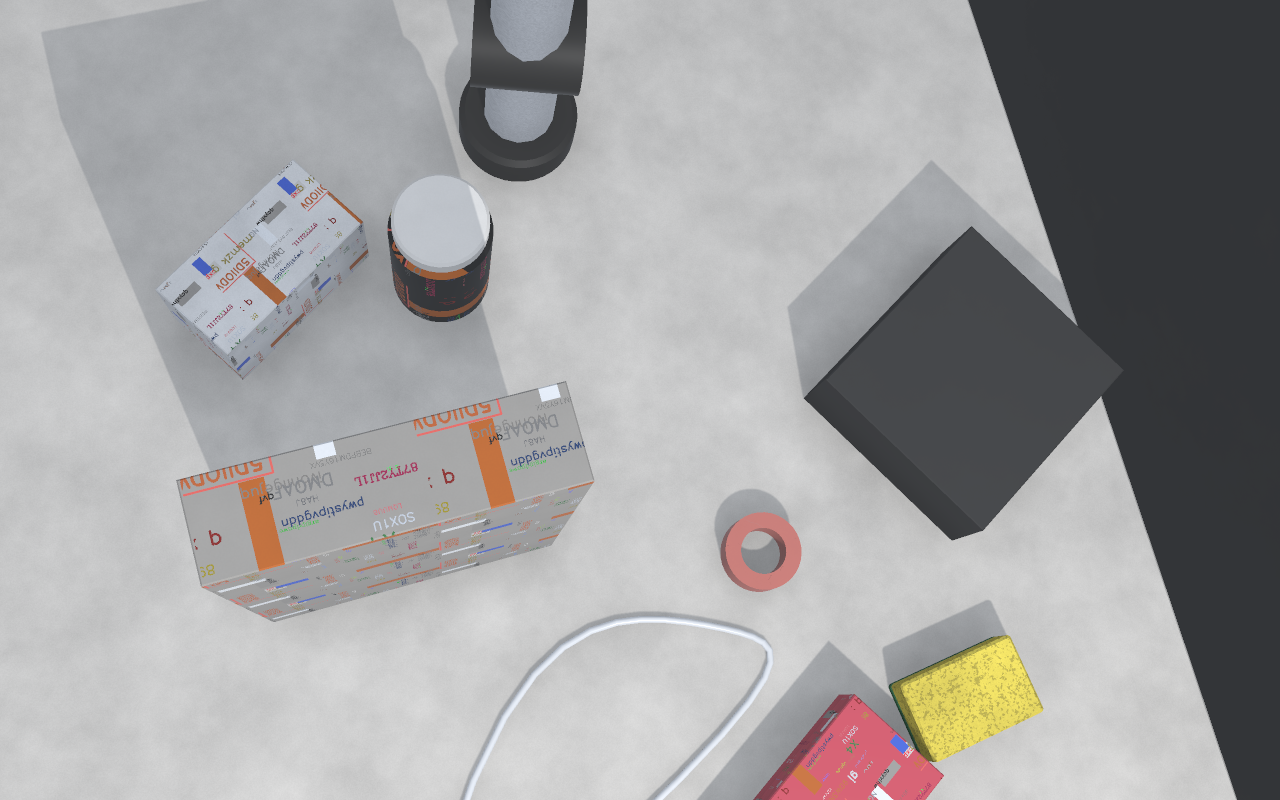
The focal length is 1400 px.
(1) So how far away from us is pixel (840, 255) in this picture?
Solution: 104.3 cm.
(2) Say the depth of the box at (388, 504).
Solution: 67.1 cm.
(3) Report the depth value at the sponge at (965, 698).
Solution: 95.4 cm.
(4) What distance separates the sponge at (965, 698) from pixel (794, 425)?
Solution: 22.3 cm.
